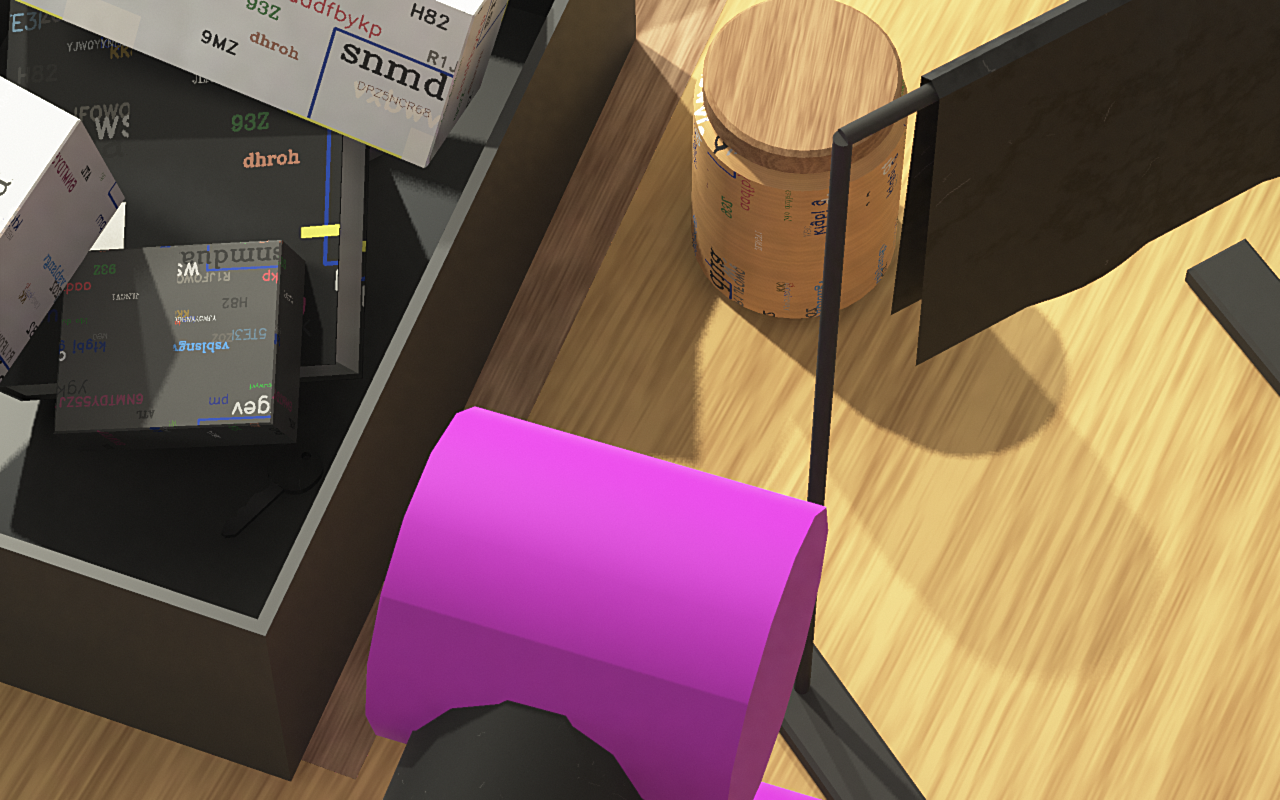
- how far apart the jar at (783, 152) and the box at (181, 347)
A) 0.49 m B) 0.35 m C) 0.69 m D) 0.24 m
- D) 0.24 m
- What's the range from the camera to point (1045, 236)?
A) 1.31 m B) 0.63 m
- A) 1.31 m
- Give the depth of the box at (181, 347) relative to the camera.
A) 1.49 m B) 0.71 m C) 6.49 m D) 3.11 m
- A) 1.49 m
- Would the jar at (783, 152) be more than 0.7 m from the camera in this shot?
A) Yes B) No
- A) Yes
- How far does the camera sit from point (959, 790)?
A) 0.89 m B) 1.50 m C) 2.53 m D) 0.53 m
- B) 1.50 m
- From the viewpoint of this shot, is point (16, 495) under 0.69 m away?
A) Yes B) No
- B) No
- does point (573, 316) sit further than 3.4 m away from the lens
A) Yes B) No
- B) No
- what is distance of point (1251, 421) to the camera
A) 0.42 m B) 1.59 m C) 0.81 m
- B) 1.59 m
